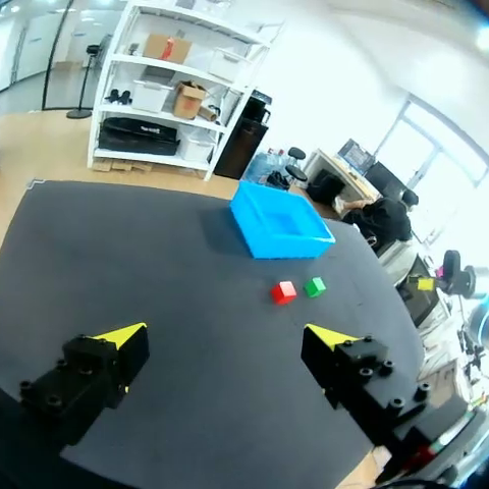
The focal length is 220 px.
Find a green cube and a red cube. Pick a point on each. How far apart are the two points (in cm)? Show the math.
Green cube: at (315, 287), depth: about 40.6 cm
Red cube: at (283, 292), depth: about 35.4 cm
Offset across the image: about 8.4 cm
Depth offset = 40.6 - 35.4 = 5.2 cm
Total distance = sqrt(offset across the image^2 + depth offset^2) = sqrt(8.4^2 + 5.2^2) = 9.9 cm
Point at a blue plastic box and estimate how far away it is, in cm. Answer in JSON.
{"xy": [279, 223], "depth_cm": 54.4}
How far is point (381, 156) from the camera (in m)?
2.663
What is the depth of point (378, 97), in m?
1.947
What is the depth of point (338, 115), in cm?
213.8
